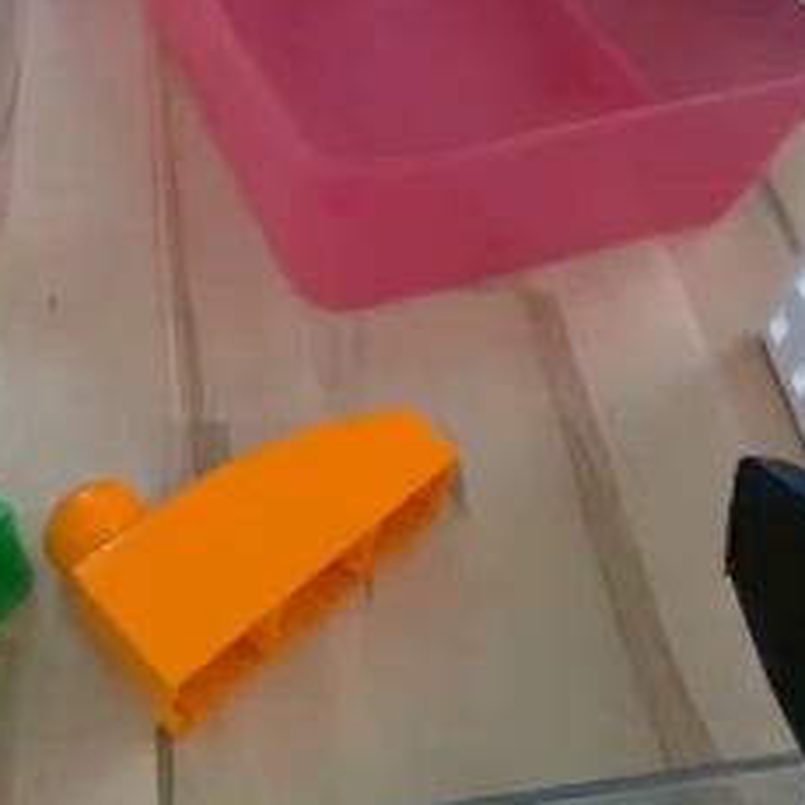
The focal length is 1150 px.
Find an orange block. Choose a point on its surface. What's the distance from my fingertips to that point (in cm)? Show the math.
Where the fingertips would meet: at (369, 533), depth ≈ 10.9 cm
Orange block: at (246, 554), depth ≈ 26.9 cm
Ahead = object depth − fingertip depth = 26.9 − 10.9 = 16.0 cm
Right of the fingertips ≈ -1.3 cm
Down from the fingertips ≈ 3.2 cm
Total distance = √(ahead² + right² + down²) = √(16.0² + (-1.3)² + 3.2²) = 16.4 cm
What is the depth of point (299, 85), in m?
0.427
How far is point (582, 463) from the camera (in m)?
0.327
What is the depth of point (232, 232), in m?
0.377
